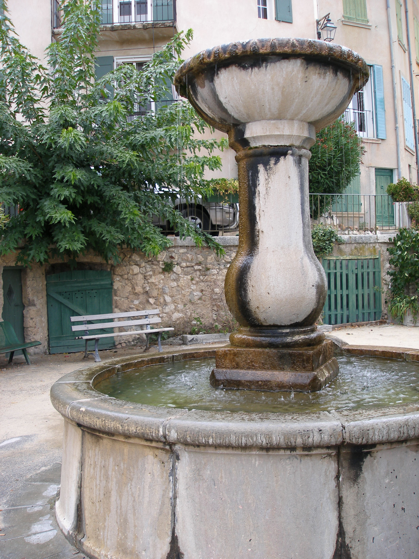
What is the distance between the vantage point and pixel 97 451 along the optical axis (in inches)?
88.0

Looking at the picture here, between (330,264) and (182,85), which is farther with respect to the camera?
(330,264)

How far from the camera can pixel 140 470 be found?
206cm

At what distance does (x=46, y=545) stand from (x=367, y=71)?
3346mm

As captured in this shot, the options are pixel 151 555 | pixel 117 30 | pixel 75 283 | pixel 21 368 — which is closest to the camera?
pixel 151 555

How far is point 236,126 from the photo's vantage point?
308cm

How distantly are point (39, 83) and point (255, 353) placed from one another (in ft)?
23.0

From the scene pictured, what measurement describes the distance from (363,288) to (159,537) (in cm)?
990

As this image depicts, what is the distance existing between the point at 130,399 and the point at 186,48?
12864mm

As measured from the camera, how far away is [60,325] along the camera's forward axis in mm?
9078

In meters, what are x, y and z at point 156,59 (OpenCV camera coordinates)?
(-0.93, -3.89, 8.28)

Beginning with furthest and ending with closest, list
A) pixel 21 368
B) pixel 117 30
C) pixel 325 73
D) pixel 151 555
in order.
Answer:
pixel 117 30, pixel 21 368, pixel 325 73, pixel 151 555

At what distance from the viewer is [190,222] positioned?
893 cm

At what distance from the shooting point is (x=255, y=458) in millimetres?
1906

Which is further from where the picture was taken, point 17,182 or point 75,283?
point 75,283

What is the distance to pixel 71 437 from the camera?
8.11 feet

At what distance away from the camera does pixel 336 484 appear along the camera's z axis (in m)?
1.91

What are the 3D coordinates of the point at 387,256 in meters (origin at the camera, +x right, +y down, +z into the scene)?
(4.35, -0.55, 11.44)

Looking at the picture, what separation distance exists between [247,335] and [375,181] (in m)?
13.4

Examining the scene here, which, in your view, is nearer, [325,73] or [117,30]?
[325,73]

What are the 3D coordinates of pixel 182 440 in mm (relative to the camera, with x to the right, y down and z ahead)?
(-113, 664, 1933)

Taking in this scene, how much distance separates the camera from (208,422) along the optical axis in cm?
194

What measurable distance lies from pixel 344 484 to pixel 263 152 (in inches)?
77.9
